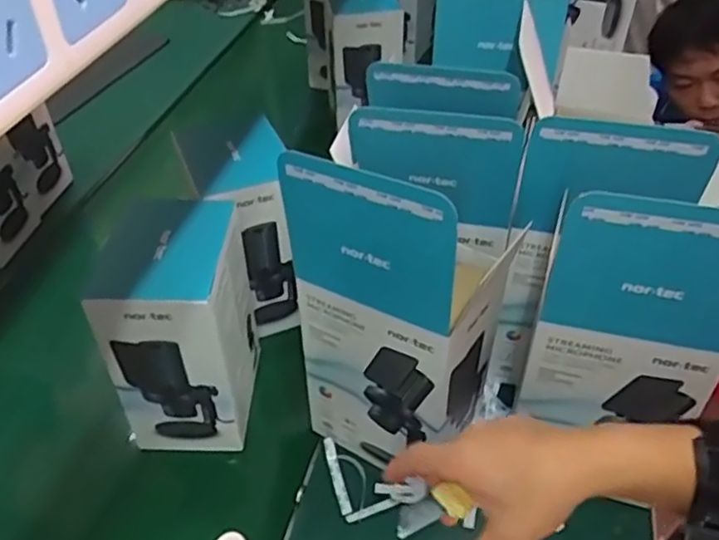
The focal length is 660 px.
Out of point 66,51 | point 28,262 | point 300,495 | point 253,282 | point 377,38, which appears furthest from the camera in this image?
point 377,38

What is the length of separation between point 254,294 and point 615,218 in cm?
45.9

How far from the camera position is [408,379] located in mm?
581

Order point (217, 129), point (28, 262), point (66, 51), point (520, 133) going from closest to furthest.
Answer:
1. point (66, 51)
2. point (520, 133)
3. point (28, 262)
4. point (217, 129)

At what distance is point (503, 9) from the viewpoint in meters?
0.747

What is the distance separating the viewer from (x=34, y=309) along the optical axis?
97.3 centimetres

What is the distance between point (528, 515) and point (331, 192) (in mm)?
256

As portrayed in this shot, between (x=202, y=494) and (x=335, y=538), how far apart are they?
14.78 inches

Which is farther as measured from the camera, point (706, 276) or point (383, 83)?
point (383, 83)

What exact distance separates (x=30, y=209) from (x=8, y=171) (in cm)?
6.8

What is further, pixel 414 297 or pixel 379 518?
pixel 379 518

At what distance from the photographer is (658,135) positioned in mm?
508

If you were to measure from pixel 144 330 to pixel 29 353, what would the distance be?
455 millimetres

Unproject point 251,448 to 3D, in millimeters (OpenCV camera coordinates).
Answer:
(-162, 266, 986)

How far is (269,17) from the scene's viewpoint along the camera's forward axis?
155.0 cm

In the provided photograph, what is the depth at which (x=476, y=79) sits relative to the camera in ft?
1.993

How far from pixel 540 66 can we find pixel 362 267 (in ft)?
1.353

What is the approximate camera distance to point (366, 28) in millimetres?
1068

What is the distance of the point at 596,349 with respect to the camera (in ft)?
1.788

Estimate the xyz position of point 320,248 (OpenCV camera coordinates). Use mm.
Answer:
(-31, -17, 536)

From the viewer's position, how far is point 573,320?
0.531 m

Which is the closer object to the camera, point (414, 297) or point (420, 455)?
point (420, 455)

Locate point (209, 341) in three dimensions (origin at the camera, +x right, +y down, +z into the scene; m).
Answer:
(-0.139, 0.067, 0.612)
